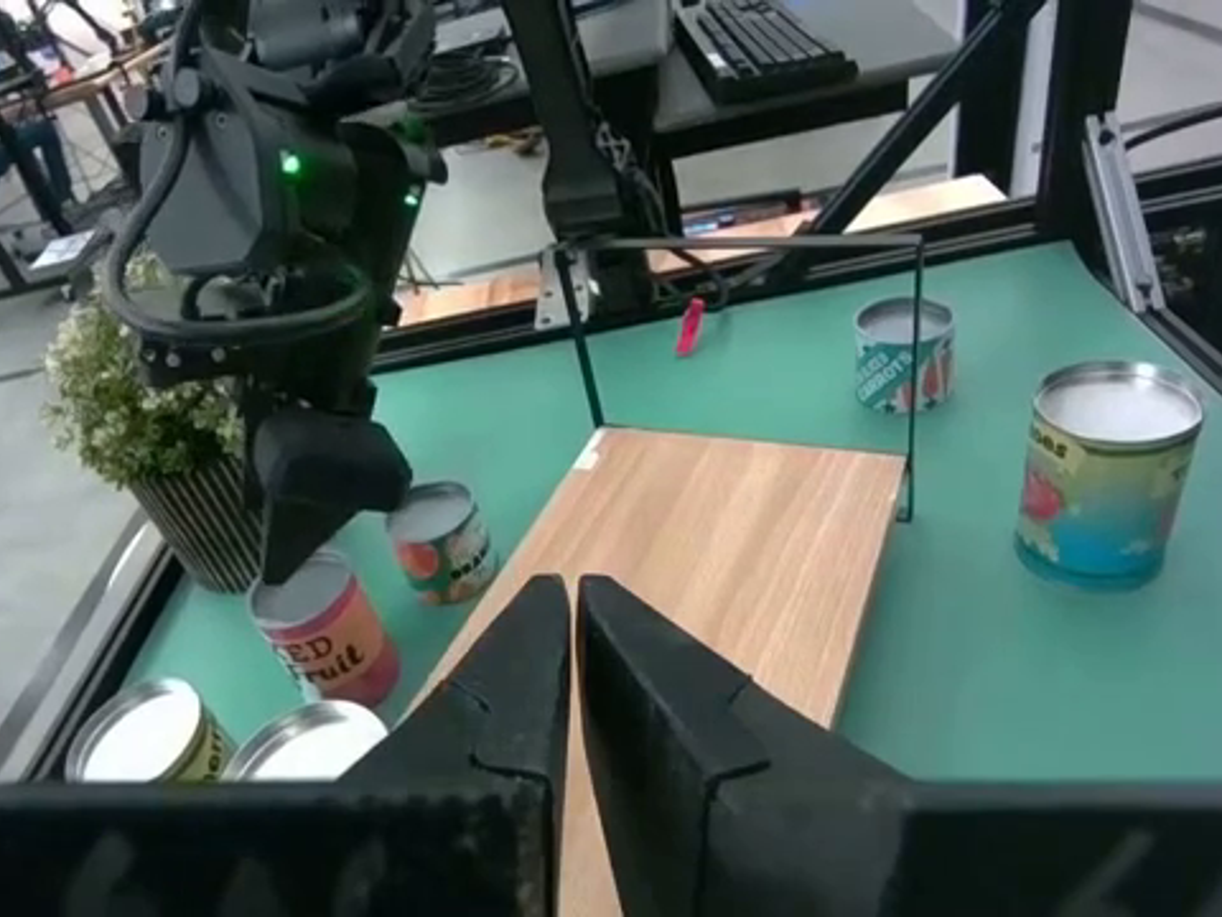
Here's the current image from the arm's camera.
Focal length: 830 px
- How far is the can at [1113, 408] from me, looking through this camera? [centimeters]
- about 38.6 cm
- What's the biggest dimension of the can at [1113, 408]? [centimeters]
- about 11.3 cm
